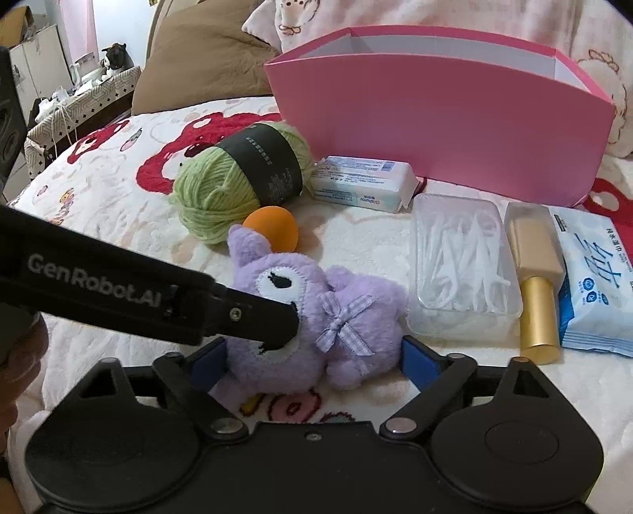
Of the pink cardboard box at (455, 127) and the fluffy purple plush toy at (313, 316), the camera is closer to the fluffy purple plush toy.
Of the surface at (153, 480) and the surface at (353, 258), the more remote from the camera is the surface at (353, 258).
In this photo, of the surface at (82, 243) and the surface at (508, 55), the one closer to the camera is the surface at (82, 243).
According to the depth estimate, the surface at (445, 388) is 7 centimeters from the camera.
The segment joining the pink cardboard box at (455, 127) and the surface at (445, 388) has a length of 19 centimeters.
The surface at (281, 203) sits 23 centimeters from the camera.
